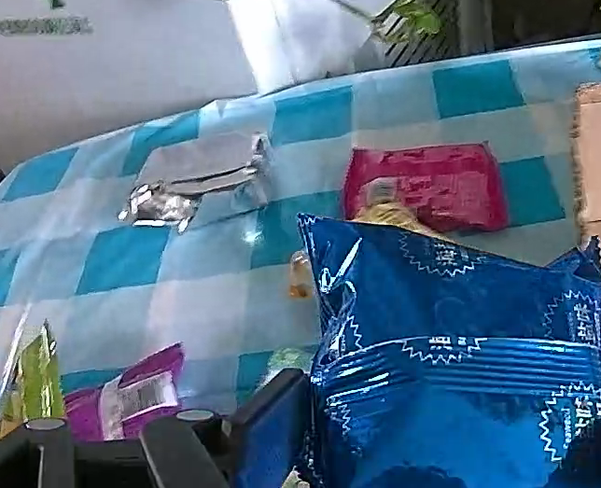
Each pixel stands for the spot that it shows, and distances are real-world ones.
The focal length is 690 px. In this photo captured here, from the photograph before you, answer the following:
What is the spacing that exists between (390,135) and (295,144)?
0.205ft

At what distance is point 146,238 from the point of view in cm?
41.7

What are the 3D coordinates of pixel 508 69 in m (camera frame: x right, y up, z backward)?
(0.139, 0.119, -0.447)

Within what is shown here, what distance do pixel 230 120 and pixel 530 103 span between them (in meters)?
0.21

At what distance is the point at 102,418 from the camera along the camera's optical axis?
11.53 inches

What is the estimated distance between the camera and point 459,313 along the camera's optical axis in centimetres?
12.5

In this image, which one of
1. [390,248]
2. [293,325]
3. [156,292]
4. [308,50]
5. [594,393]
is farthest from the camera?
[308,50]

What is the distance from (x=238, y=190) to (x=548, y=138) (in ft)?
0.60

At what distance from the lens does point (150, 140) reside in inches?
19.52

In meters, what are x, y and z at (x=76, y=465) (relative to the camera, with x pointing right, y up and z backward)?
(-0.031, -0.029, -0.086)

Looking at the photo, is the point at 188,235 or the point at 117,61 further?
the point at 117,61

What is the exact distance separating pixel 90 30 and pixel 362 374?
486mm

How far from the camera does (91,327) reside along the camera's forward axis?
0.38 metres

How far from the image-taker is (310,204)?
0.40 m

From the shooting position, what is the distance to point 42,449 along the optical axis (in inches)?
3.35

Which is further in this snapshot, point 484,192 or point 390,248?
point 484,192

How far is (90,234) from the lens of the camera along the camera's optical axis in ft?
1.43

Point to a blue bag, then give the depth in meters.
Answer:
(468, 386), 0.117 meters
